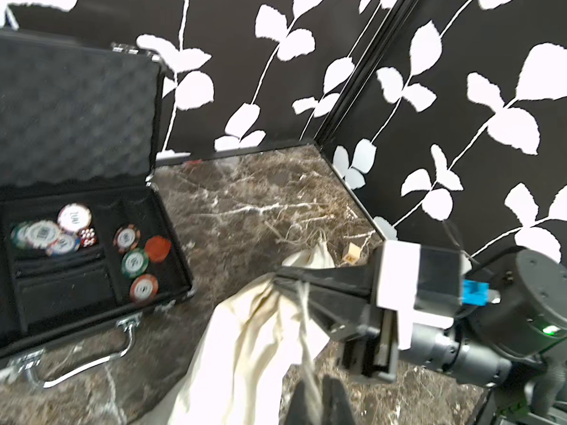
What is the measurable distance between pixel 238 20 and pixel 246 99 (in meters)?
0.173

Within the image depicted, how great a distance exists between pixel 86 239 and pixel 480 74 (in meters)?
0.774

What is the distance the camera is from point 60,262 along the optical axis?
48.5 centimetres

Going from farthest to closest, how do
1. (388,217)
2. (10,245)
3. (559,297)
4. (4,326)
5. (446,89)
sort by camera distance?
(388,217) > (446,89) > (10,245) > (4,326) > (559,297)

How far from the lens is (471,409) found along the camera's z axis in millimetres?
621

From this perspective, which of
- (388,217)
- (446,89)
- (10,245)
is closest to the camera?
(10,245)

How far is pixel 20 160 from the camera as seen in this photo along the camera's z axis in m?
0.469

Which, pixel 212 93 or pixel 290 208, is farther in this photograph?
pixel 290 208

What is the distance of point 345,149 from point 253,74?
0.391m

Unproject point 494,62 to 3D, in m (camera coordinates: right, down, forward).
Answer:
(0.430, -0.286, 0.605)

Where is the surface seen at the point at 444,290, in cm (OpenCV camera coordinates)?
(10.4, 4.7, 19.5)

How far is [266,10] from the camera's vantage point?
55.8 centimetres

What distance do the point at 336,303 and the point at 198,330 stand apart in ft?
1.103

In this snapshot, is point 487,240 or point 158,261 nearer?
point 158,261

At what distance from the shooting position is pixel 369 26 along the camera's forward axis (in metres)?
0.725

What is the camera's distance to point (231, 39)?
1.865 ft

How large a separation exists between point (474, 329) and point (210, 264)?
17.52 inches

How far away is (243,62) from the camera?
62.2cm

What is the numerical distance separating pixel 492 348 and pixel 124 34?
55.7 cm

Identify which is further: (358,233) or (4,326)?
(358,233)

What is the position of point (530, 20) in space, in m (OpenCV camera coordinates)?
(0.461, -0.335, 0.545)

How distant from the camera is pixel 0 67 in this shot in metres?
0.389

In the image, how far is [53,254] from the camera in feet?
1.605
